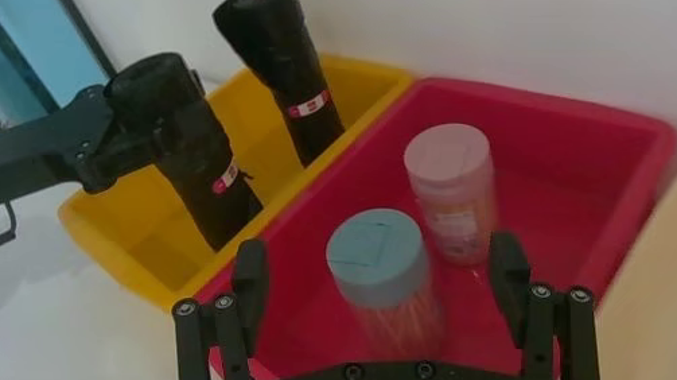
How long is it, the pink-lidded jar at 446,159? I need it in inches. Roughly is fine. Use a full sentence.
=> In the real world, the longest dimension of the pink-lidded jar at 446,159 is about 4 in.
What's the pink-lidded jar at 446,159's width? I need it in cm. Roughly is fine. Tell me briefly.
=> Edge to edge, the pink-lidded jar at 446,159 spans 4 cm.
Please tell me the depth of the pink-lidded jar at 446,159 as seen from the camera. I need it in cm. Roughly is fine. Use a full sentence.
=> The camera is separated from the pink-lidded jar at 446,159 by 30 cm.
